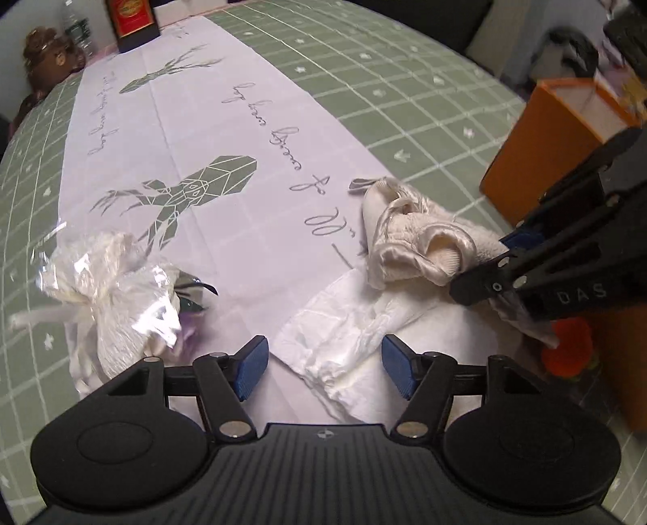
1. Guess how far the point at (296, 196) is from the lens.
0.223 m.
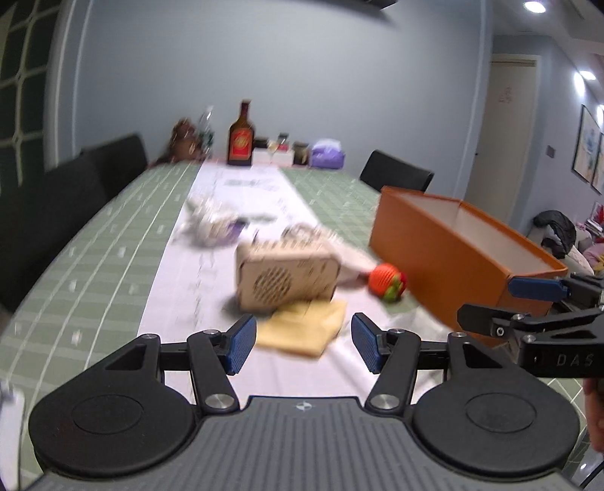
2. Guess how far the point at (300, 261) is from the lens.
0.302 m.
